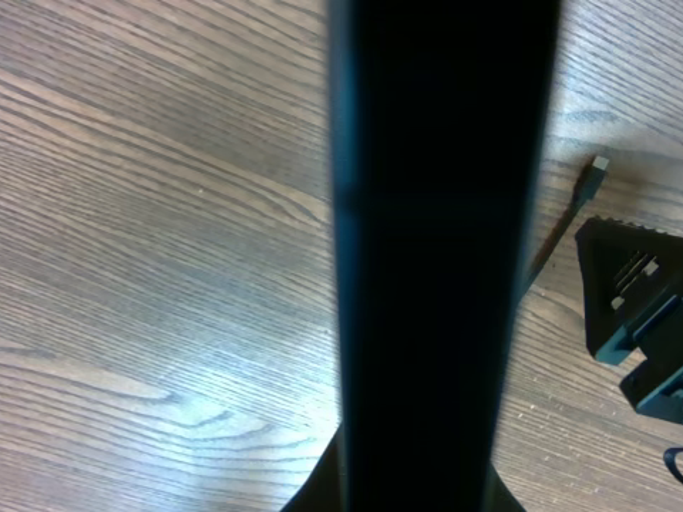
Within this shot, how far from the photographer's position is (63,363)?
324 mm

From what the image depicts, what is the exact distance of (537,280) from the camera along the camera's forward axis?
30.2 cm

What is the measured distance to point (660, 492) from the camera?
34.5cm

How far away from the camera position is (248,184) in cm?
29.0

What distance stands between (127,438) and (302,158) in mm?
232

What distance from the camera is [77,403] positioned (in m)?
0.332

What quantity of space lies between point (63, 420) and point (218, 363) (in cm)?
11.6

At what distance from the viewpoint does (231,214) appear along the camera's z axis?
295 millimetres

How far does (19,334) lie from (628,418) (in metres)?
0.430

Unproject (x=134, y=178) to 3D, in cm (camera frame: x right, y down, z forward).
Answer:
(-12.4, -4.7, 29.1)

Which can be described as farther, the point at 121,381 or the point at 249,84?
the point at 121,381

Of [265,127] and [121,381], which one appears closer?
[265,127]

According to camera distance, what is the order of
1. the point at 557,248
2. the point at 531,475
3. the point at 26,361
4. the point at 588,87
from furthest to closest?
1. the point at 26,361
2. the point at 557,248
3. the point at 588,87
4. the point at 531,475

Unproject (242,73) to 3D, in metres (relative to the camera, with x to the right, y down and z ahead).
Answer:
(-0.056, -0.106, 0.273)

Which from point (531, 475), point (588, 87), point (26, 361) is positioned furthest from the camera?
point (26, 361)

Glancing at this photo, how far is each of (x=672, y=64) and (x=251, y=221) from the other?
10.94 inches

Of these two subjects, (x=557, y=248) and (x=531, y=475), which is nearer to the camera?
(x=531, y=475)

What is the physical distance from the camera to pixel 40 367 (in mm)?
325

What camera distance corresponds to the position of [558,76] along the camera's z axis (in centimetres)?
26.9

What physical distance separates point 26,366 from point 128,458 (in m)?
0.093

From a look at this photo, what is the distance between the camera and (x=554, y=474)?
0.340m

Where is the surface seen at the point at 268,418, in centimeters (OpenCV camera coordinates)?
(-5.1, 11.5, 33.2)

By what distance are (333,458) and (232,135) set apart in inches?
9.52
